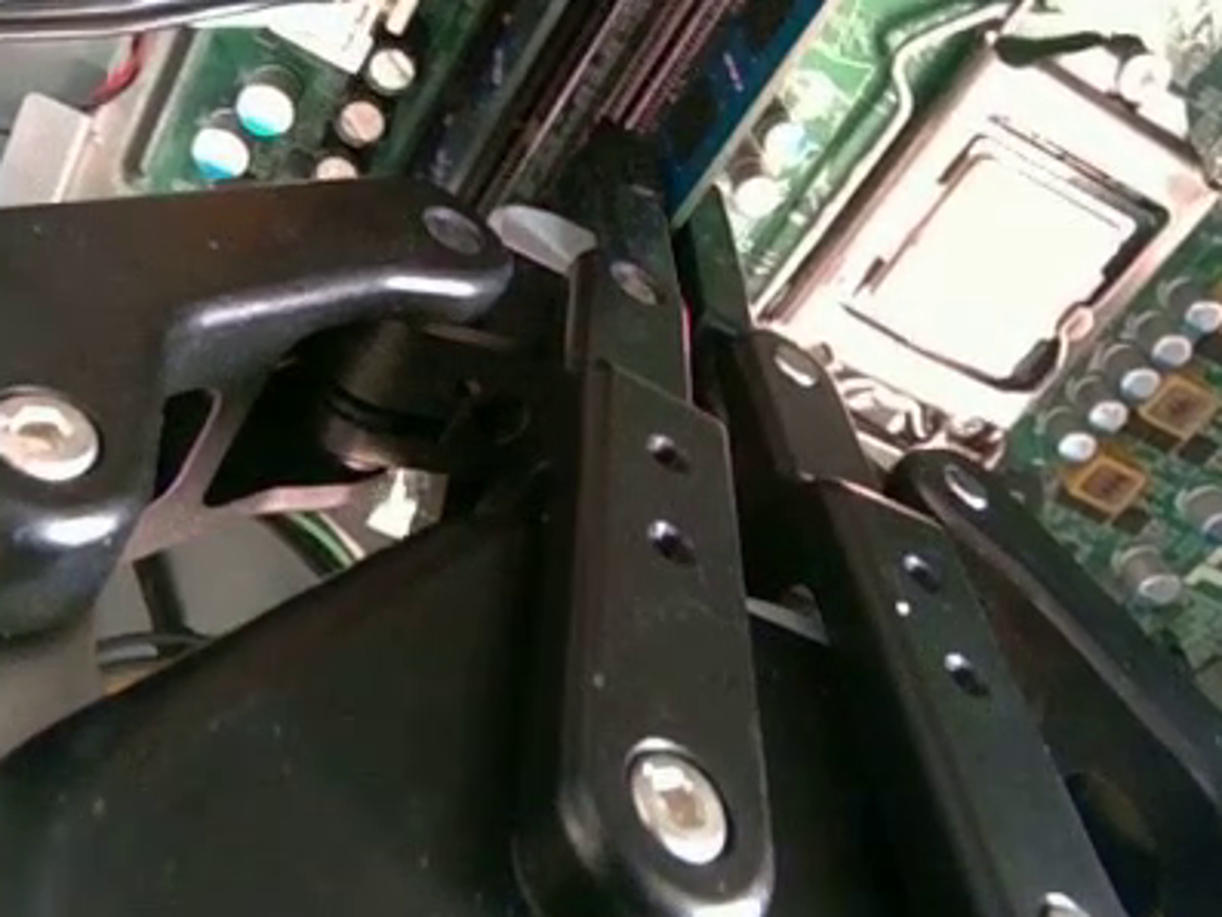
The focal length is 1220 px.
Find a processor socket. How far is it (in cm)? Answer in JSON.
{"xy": [1032, 201], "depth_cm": 17.9}
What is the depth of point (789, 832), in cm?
7.6
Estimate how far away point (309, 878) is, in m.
0.06
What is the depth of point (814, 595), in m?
0.10
